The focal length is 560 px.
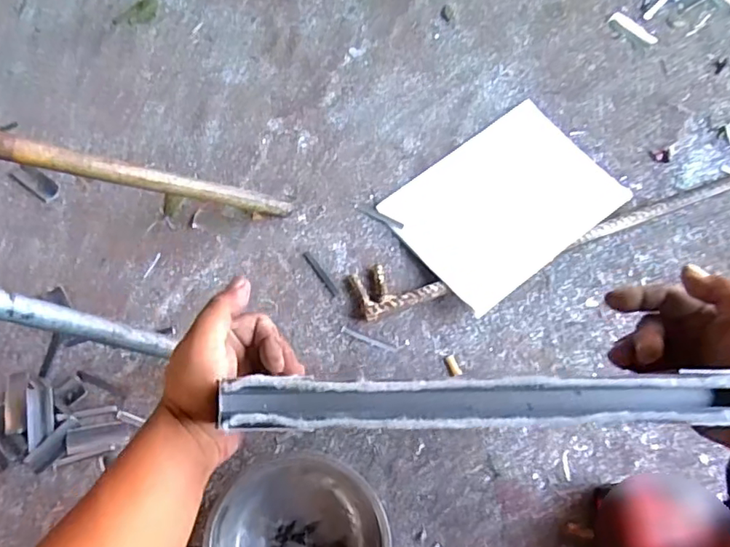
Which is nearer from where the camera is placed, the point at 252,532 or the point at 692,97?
the point at 252,532

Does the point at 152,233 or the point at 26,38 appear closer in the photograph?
the point at 152,233

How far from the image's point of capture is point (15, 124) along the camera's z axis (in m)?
0.80

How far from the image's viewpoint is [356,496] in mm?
656

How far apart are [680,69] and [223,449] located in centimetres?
90.9

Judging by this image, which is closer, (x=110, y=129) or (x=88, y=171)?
(x=88, y=171)

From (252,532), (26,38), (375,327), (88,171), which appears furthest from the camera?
(26,38)

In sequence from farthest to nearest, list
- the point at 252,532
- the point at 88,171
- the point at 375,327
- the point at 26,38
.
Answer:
the point at 26,38, the point at 375,327, the point at 252,532, the point at 88,171

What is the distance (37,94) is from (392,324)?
0.66 m

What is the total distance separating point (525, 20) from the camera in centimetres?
93.7

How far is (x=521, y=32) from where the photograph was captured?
92.9cm

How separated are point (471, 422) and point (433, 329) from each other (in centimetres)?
41.0

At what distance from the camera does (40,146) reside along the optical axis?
50.1 centimetres

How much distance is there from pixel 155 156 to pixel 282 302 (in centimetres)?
29.8

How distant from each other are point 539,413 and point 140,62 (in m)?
0.80

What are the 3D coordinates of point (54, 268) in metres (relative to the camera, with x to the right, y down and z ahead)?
(-0.438, -0.008, 0.751)

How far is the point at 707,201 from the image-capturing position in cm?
84.8

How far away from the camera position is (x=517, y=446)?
2.383 feet

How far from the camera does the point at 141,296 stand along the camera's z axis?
746 mm

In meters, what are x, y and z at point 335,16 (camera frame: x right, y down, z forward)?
(-0.050, -0.421, 0.908)

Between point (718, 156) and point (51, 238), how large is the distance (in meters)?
0.99

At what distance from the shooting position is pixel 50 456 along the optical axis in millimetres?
678

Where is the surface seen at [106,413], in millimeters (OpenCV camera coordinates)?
(-336, 182, 698)
